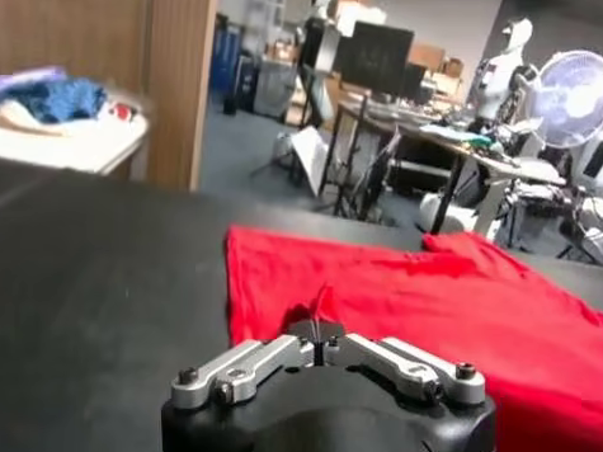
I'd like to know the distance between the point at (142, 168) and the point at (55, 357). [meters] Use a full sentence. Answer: The real-world distance between the point at (142, 168) and the point at (55, 357) is approximately 0.937 m.
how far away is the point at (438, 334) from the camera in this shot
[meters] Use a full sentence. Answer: The camera depth at the point at (438, 334) is 0.417 m.
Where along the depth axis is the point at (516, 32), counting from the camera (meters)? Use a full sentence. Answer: The distance between the lens and the point at (516, 32) is 2.665 m.
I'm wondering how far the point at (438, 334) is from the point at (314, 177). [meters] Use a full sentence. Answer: The point at (314, 177) and the point at (438, 334) are 2.877 m apart.
